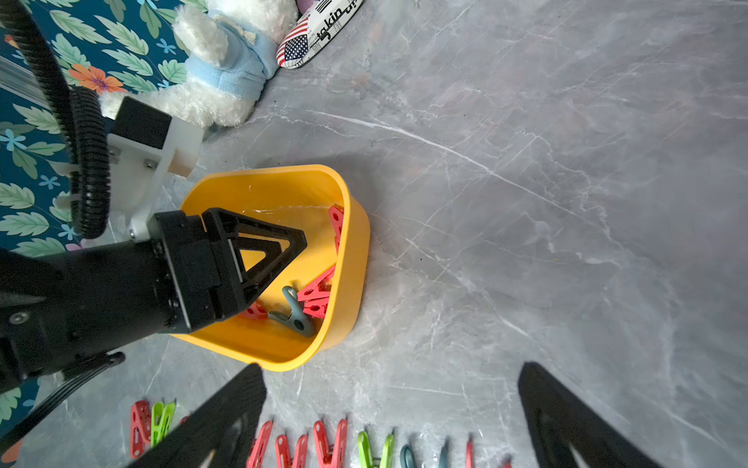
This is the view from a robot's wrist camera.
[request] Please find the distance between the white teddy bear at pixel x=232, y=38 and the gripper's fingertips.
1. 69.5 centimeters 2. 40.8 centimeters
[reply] 2
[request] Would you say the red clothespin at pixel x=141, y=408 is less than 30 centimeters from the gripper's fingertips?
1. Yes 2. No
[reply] 2
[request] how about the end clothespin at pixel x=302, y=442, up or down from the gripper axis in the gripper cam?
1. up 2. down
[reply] 2
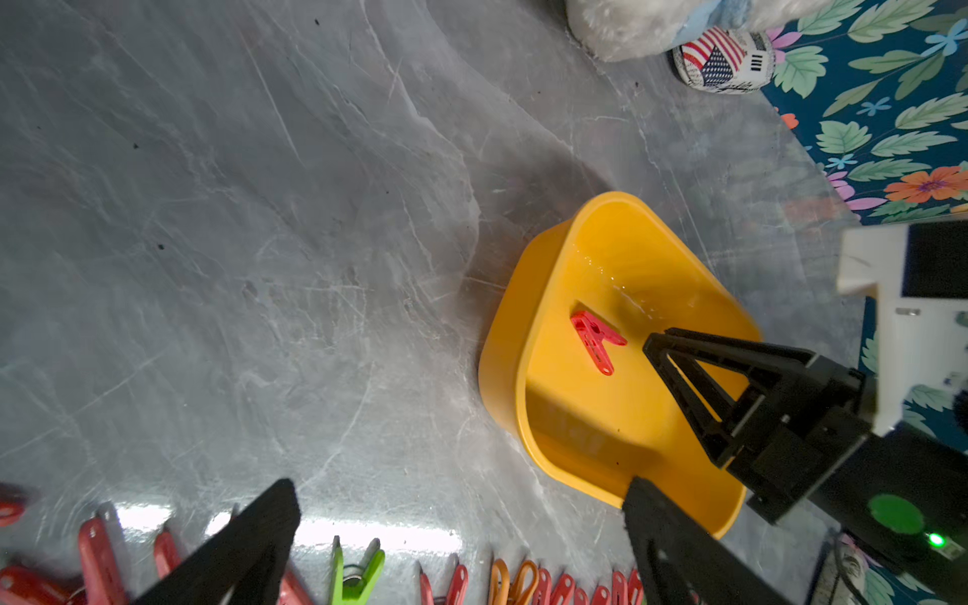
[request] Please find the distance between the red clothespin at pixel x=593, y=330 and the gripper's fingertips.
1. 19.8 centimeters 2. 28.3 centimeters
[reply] 1
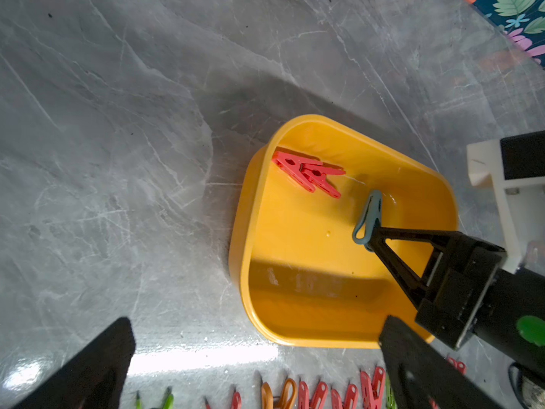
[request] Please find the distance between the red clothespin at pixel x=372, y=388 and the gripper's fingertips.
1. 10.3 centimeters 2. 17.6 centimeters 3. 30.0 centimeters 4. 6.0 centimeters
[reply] 3
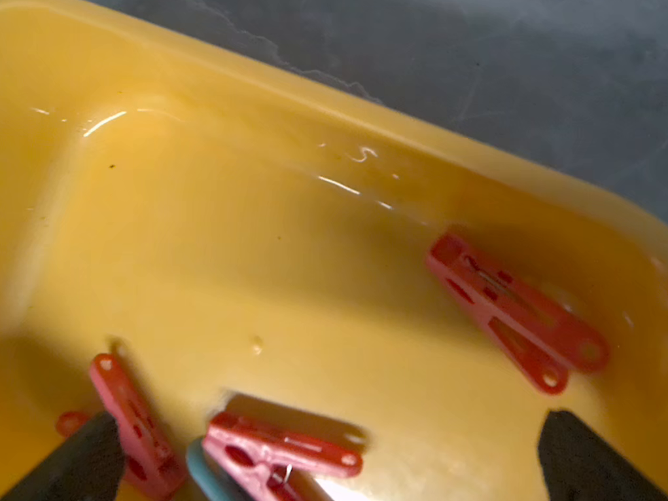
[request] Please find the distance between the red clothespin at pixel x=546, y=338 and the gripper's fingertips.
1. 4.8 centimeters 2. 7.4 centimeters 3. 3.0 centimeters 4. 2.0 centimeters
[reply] 2
